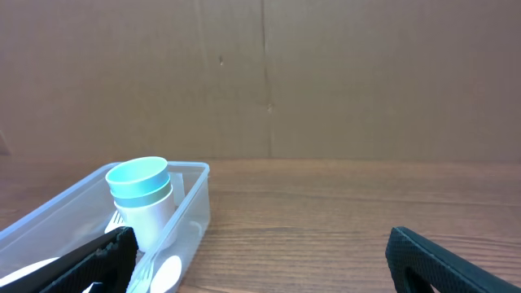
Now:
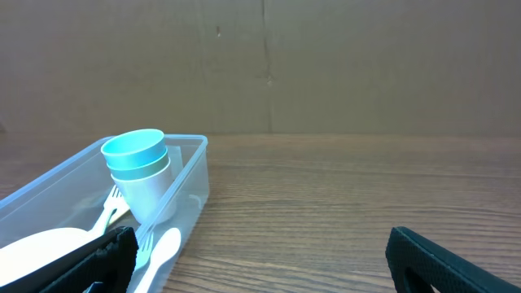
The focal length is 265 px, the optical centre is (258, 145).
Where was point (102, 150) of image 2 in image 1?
[107, 179]
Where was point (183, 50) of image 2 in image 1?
[187, 78]
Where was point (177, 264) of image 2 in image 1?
[177, 292]
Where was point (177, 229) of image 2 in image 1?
[177, 257]
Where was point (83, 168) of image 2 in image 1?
[86, 195]
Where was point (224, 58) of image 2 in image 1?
[226, 86]
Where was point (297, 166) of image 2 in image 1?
[297, 192]
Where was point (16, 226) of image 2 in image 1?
[18, 254]
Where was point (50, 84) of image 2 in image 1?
[56, 108]
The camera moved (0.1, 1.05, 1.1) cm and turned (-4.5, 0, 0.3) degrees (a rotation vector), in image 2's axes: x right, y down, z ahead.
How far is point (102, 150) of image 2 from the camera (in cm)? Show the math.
Match in image 1: (107, 179)
Lens distortion: small
With the camera's turn undone = (107, 179) rotated by (4.5, 0, -0.3) degrees = (108, 159)
Disparity in y = 159 - 150 = 9 px, too small to triangulate
Estimated depth ~ 32.3 cm
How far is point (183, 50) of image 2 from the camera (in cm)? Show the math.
Match in image 1: (187, 78)
Lens distortion: small
With the camera's turn undone = (187, 78) rotated by (4.5, 0, -0.3) degrees = (185, 56)
Disparity in y = 56 - 50 = 6 px, too small to triangulate
Estimated depth ~ 58.8 cm
